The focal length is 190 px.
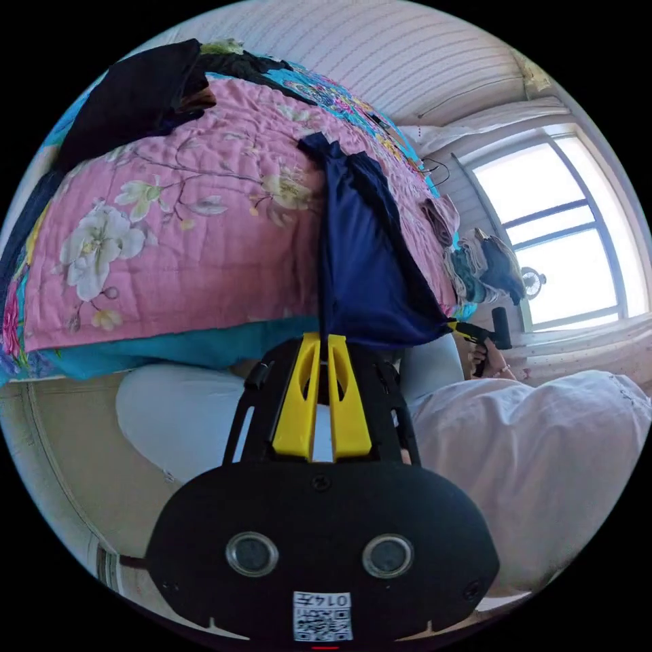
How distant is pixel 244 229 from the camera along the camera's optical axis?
0.751 feet

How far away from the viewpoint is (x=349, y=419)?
0.230ft

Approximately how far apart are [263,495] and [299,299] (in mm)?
266

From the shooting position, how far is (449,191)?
1.443 meters

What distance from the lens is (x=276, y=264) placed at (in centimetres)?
25.9

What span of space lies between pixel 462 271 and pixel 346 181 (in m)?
0.683

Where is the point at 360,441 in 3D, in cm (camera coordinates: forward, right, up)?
(6.2, 1.1, -4.0)

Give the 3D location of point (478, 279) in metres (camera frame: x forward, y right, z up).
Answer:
(0.694, 0.680, 0.241)

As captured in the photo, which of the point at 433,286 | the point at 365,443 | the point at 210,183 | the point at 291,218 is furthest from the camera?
the point at 433,286

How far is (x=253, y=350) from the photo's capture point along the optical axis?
0.262m

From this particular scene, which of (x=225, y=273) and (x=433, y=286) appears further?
(x=433, y=286)

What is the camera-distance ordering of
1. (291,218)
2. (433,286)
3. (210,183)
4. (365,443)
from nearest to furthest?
(365,443)
(210,183)
(291,218)
(433,286)

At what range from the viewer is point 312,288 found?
0.296 m

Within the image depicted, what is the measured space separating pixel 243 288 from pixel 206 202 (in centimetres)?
13.9

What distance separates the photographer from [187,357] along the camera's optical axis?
0.670ft

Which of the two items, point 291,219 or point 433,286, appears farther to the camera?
point 433,286

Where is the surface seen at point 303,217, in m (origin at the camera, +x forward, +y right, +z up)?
(0.291, -0.045, 0.196)

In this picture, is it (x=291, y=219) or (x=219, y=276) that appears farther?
(x=291, y=219)

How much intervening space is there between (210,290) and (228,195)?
0.486 feet

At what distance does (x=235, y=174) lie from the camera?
217 mm

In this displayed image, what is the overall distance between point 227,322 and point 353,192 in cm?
39.2

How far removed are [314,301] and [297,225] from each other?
13.2cm

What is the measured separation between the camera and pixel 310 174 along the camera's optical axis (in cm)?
31.6
